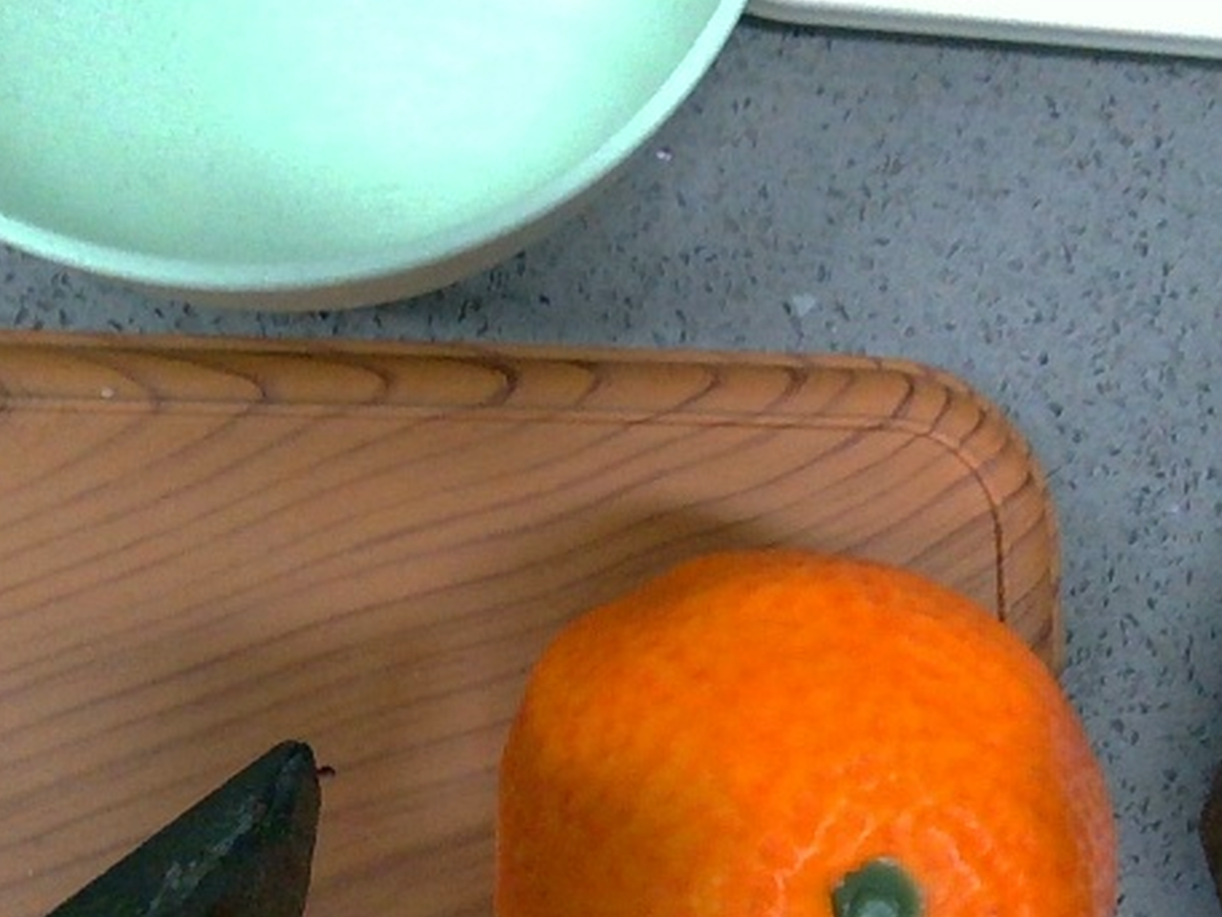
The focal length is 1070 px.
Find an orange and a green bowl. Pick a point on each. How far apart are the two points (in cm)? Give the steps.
Orange: pixel (799, 872), depth: about 9.8 cm
Green bowl: pixel (250, 92), depth: about 17.2 cm
Difference in the image plane: about 13.2 cm
Depth difference = 17.2 - 9.8 = 7.4 cm
Distance = sqrt(difference in the image plane^2 + depth difference^2) = sqrt(13.2^2 + 7.4^2) = 15.1 cm
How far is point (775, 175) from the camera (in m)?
0.19
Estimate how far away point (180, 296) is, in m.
0.13
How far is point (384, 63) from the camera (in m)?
0.18
